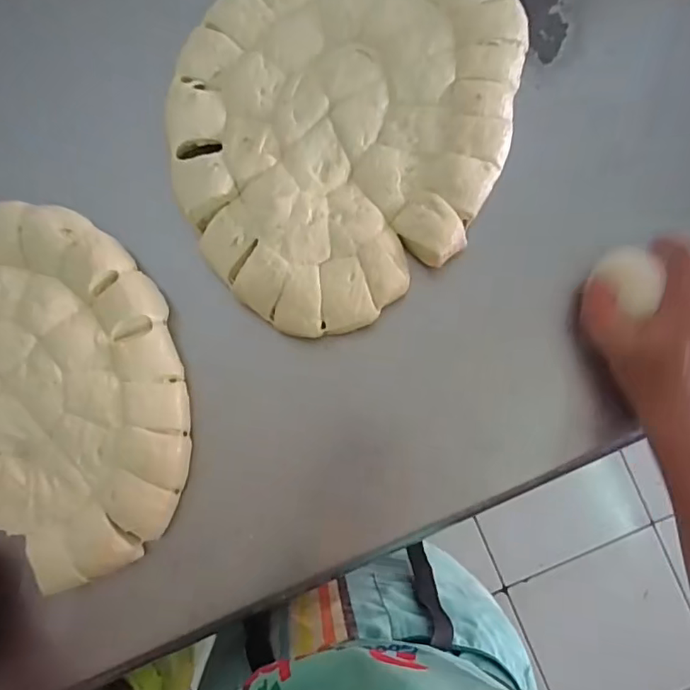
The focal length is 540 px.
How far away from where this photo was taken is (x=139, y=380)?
41.9 centimetres

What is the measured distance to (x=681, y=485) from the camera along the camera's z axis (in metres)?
0.364

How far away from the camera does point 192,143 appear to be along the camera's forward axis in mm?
451

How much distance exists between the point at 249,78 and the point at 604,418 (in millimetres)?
402

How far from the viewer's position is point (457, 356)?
1.519 feet

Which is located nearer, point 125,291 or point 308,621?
point 125,291

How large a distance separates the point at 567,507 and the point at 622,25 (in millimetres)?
1059

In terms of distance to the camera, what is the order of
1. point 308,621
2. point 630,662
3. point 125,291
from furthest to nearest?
point 630,662 → point 308,621 → point 125,291

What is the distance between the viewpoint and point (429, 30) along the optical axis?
0.450 meters

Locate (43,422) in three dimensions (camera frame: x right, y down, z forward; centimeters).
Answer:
(-23.2, 6.2, 41.0)

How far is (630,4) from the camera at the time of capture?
50.0cm

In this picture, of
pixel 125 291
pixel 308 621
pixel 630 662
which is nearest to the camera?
pixel 125 291

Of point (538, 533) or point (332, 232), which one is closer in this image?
point (332, 232)

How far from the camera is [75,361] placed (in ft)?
1.363

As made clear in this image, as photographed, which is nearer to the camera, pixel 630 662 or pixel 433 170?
pixel 433 170

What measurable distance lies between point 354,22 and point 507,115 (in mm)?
142

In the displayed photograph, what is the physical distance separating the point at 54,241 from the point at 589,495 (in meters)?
1.217

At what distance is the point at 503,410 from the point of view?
450 millimetres

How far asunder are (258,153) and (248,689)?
15.32 inches

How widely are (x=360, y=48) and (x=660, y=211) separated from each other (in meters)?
0.286

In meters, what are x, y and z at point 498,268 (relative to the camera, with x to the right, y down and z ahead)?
(0.130, -0.062, 0.462)

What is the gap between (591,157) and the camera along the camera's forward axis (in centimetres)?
48.2

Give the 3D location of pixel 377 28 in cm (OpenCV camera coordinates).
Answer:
(2.6, -24.7, 45.5)
